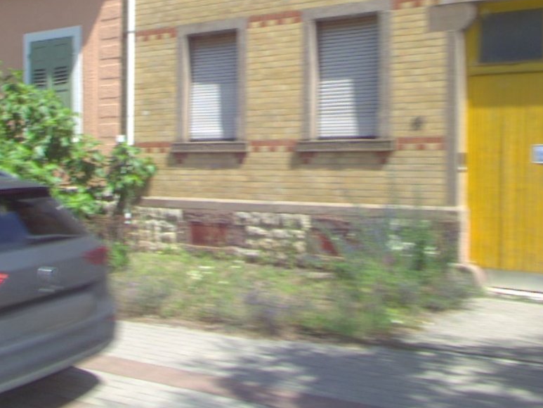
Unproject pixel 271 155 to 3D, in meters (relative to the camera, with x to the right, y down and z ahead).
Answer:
(-0.02, -0.64, 9.43)

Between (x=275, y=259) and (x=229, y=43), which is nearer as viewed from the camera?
(x=275, y=259)

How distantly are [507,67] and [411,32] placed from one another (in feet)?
3.83

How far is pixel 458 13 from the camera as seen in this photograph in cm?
816

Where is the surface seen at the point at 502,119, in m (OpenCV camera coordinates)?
(2.65, -0.95, 8.17)

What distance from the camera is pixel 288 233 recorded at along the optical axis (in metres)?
9.25

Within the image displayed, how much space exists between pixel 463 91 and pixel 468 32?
684 millimetres

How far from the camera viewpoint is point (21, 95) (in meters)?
10.0

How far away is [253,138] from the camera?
9.57 meters

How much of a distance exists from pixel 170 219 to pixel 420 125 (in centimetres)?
392

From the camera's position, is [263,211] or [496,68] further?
[263,211]

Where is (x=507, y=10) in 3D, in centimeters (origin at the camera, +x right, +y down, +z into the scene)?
(270, -216, 811)

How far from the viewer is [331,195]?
902 cm

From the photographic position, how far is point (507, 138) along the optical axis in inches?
320

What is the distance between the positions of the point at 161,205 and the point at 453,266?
4.34m

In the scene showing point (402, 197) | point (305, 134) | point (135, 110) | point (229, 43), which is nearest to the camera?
point (402, 197)

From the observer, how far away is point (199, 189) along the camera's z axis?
1005 cm

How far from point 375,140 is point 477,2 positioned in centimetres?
195

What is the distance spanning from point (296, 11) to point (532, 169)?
3.51 metres

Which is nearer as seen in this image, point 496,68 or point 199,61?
point 496,68

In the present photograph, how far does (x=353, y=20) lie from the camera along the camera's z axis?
894 cm

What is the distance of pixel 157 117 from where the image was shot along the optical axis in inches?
408

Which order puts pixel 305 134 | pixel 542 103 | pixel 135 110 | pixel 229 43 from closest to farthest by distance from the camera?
pixel 542 103
pixel 305 134
pixel 229 43
pixel 135 110
